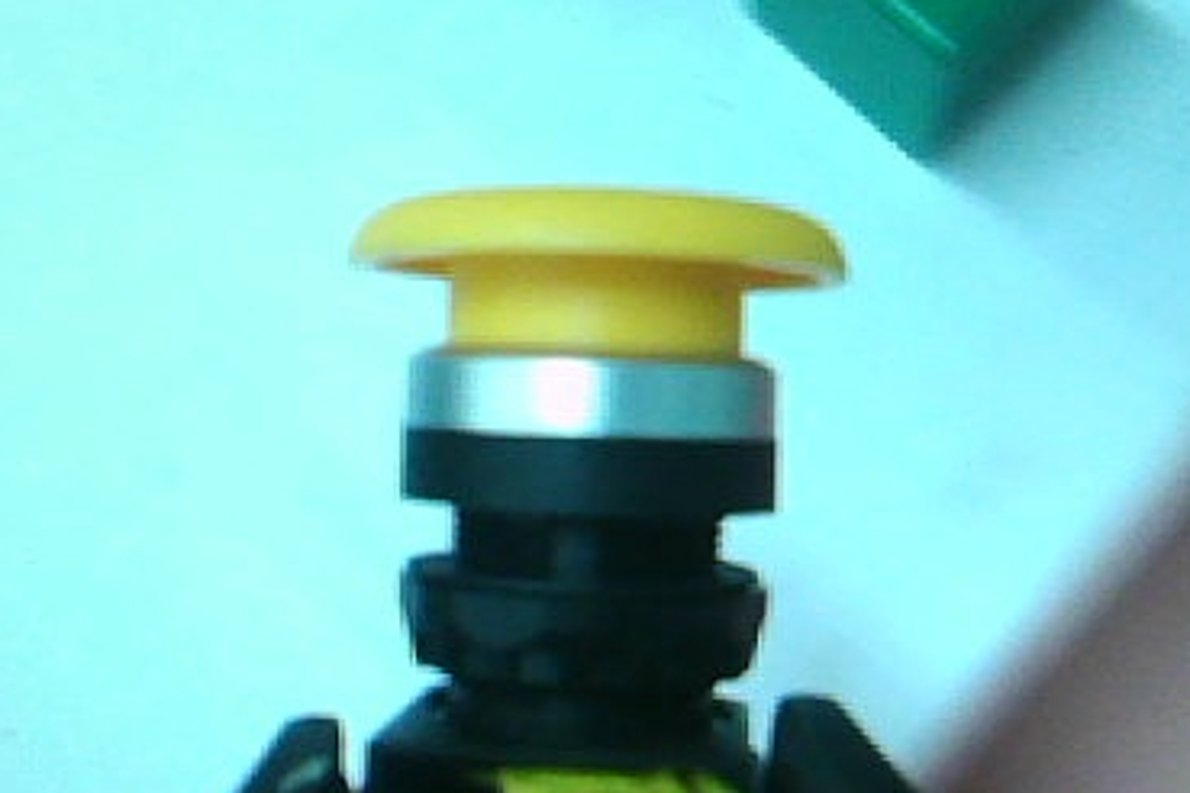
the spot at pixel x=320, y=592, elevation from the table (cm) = 0.0
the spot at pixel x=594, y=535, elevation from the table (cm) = 20.9
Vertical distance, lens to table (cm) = 30.9
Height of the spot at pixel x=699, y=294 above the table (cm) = 20.8
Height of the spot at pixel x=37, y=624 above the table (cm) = 0.0
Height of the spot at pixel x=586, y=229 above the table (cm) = 21.6
